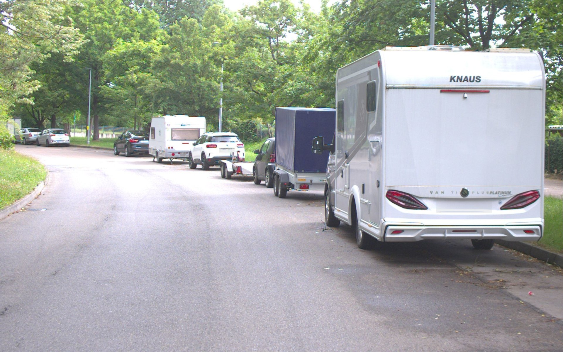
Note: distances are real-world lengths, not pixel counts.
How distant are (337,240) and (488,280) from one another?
182 inches

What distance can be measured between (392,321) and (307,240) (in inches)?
272

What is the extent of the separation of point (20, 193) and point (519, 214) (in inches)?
564

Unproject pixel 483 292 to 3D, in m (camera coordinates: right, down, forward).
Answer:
(2.19, 1.28, 10.82)

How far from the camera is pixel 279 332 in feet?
27.1

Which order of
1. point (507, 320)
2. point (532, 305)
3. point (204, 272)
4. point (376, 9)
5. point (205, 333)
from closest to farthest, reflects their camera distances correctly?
1. point (205, 333)
2. point (507, 320)
3. point (532, 305)
4. point (204, 272)
5. point (376, 9)

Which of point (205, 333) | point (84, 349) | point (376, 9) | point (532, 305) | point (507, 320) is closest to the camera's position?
point (84, 349)

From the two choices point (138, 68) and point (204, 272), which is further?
point (138, 68)

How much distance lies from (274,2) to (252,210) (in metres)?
24.8

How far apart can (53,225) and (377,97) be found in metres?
7.52

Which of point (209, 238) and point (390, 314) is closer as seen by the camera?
point (390, 314)

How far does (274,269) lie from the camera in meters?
12.3

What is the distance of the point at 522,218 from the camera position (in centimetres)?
1286

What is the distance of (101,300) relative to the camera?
9992mm

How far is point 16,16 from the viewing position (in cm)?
2870

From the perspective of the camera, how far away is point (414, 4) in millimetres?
23810

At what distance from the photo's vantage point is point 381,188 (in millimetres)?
13297

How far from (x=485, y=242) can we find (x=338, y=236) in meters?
2.62

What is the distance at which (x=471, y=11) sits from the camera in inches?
1028

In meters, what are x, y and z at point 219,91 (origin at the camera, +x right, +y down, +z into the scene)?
(-3.63, -4.86, 60.39)

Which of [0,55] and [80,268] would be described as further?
[0,55]

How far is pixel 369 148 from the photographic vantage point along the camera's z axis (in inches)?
561

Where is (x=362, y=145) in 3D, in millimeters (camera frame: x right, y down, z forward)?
(1246, -396, 15097)
